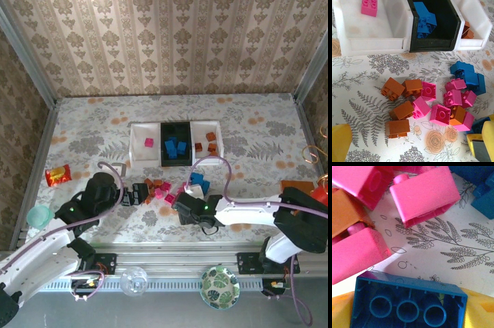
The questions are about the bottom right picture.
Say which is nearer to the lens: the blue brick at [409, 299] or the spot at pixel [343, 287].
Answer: The blue brick at [409, 299].
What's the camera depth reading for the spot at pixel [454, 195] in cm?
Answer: 6.7 cm.
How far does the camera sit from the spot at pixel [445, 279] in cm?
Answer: 9.9 cm.
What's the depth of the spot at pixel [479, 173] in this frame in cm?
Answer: 8.5 cm.
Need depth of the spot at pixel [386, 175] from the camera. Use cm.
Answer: 8.6 cm.
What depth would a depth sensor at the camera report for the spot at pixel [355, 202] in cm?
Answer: 7.3 cm.
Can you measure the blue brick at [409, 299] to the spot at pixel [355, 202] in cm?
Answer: 6.3 cm.
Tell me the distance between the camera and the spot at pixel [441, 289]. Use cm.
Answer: 7.6 cm.
